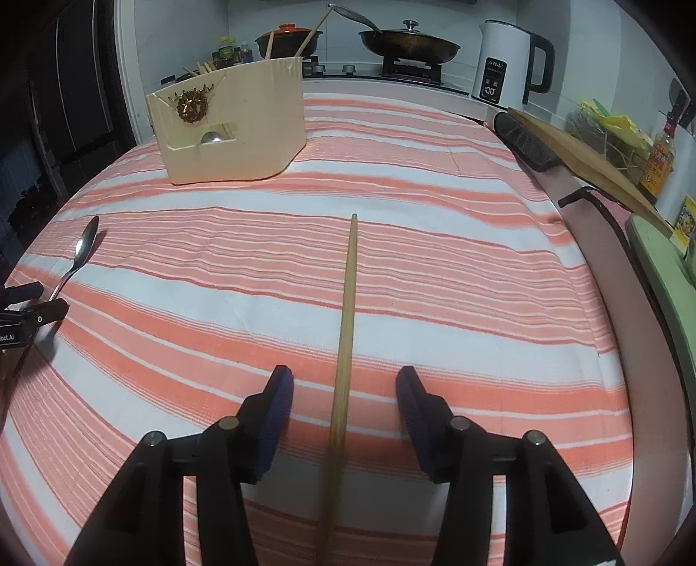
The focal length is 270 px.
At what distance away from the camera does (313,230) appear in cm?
18.8

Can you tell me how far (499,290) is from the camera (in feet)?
0.50

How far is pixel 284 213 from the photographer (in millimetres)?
203

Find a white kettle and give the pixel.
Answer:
[504,61]

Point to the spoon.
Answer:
[80, 252]

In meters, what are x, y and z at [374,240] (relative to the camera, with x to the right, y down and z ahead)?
(0.021, -0.041, 0.181)

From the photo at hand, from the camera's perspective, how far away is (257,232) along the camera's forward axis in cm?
18.9

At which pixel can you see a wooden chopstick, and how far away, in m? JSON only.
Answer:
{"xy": [345, 331], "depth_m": 0.139}

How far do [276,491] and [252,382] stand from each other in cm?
5.4

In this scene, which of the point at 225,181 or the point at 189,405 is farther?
the point at 225,181

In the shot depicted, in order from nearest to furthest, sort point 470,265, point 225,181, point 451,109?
point 470,265, point 225,181, point 451,109

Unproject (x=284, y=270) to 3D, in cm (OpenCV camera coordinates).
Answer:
(-3.7, -1.9, 16.5)

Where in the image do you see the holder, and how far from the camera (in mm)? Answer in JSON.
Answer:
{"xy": [243, 126], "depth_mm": 197}

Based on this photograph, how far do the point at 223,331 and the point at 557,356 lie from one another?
19.5 cm

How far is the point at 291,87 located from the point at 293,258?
0.20 metres

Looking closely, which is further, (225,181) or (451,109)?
(451,109)

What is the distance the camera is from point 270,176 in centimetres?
24.8

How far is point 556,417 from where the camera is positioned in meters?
0.10

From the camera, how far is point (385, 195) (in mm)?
217

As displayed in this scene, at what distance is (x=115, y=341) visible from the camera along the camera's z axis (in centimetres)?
12.9

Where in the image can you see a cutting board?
(583, 157)

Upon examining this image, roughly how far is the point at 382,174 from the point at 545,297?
186mm

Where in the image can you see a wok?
[408, 44]
